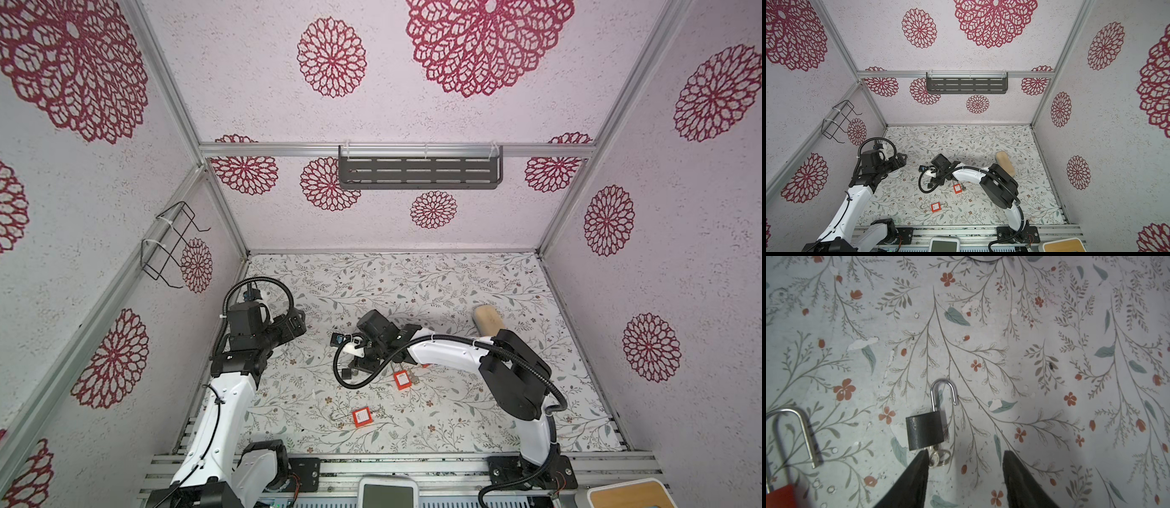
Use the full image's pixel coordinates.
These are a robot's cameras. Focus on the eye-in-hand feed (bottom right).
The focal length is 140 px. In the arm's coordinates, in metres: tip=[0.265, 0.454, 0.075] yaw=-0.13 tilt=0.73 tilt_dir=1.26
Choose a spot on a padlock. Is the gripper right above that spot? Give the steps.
Padlock: pixel (924, 428)
Going straight down, the gripper lands at: (956, 443)
Gap right in the picture ≈ -0.032 m
Gap up in the picture ≈ 0.015 m
Picture right, in the arm's axes = (cos(yaw), sin(yaw)) = (cos(-0.13), sin(-0.13)) = (0.992, -0.130)
Picture up, in the arm's axes = (-sin(yaw), cos(yaw)) = (0.130, 0.992)
Move = gap right · picture right + gap up · picture up = -0.032 · (0.992, -0.130) + 0.015 · (0.130, 0.992) = (-0.030, 0.019) m
Target = tip + move = (0.265, 0.454) + (-0.030, 0.019) = (0.235, 0.473) m
Length of the move = √((-0.030)² + 0.019²) = 0.036 m
Lined up (within 0.02 m)? 0.036 ≥ 0.02, so no
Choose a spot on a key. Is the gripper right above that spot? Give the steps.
Key: pixel (938, 458)
Going straight down, the gripper lands at: (956, 443)
Gap right in the picture ≈ -0.018 m
Gap up in the picture ≈ -0.011 m
Picture right, in the arm's axes = (cos(yaw), sin(yaw)) = (cos(-0.13), sin(-0.13)) = (0.992, -0.130)
Picture up, in the arm's axes = (-sin(yaw), cos(yaw)) = (0.130, 0.992)
Move = gap right · picture right + gap up · picture up = -0.018 · (0.992, -0.130) + (-0.011) · (0.130, 0.992) = (-0.019, -0.009) m
Target = tip + move = (0.265, 0.454) + (-0.019, -0.009) = (0.246, 0.445) m
Length of the move = √((-0.019)² + (-0.009)²) = 0.021 m
Lined up (within 0.02 m)? 0.021 ≥ 0.02, so no
